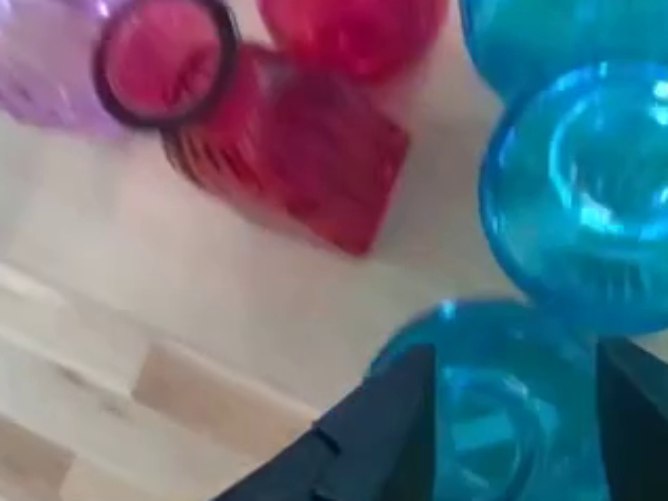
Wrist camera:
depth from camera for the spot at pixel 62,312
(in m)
Looks like 0.475 metres.

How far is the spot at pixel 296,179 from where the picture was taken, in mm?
It's about 201 millimetres away.

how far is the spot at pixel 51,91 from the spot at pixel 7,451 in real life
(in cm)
They're about 30.2 centimetres apart.

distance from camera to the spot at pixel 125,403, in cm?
I'd say 44.8 centimetres.

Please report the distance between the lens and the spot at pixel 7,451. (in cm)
About 47.1 centimetres from the camera.

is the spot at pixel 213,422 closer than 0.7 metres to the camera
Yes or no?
yes

